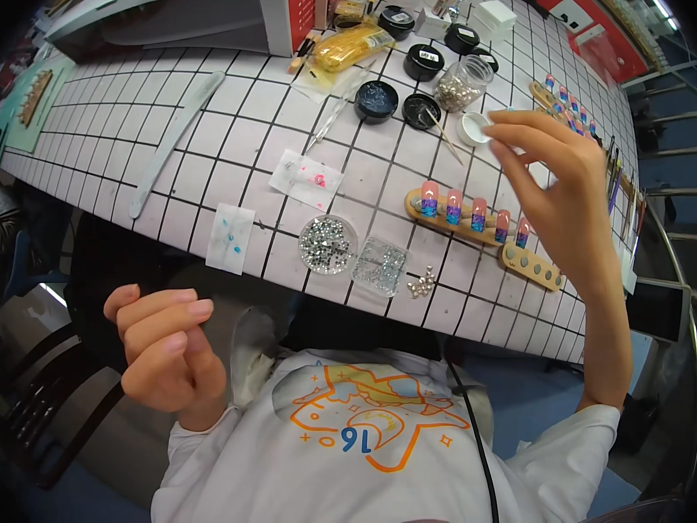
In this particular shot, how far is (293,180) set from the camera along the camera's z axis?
223mm

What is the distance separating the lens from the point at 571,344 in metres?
0.282

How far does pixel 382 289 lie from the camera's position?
23.9cm

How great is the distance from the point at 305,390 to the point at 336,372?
2.07 inches

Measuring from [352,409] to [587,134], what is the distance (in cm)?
46.9

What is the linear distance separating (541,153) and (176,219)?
28.8 centimetres

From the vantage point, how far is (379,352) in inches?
18.38

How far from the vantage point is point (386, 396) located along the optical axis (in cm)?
31.7

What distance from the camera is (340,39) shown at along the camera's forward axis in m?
0.191

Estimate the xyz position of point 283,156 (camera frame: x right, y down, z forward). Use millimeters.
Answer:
(-57, -93, 218)

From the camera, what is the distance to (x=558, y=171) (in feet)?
0.340

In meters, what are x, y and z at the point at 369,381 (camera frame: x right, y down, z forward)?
(0.027, 0.157, 0.327)

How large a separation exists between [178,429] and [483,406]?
54.7cm

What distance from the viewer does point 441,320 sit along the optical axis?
24.9cm

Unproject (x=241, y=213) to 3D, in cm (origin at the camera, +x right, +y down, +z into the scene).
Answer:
(-9.4, -4.3, 21.8)

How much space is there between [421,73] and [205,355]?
30.1 centimetres

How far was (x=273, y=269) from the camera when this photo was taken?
0.228 m
